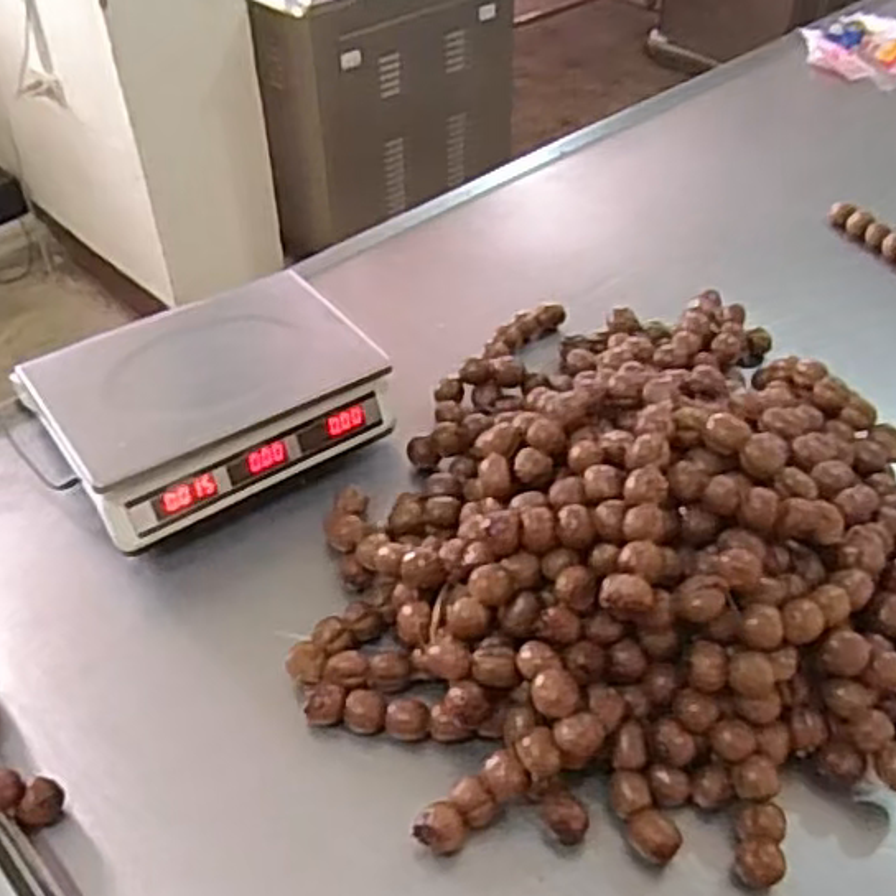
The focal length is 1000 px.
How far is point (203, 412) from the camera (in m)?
0.992
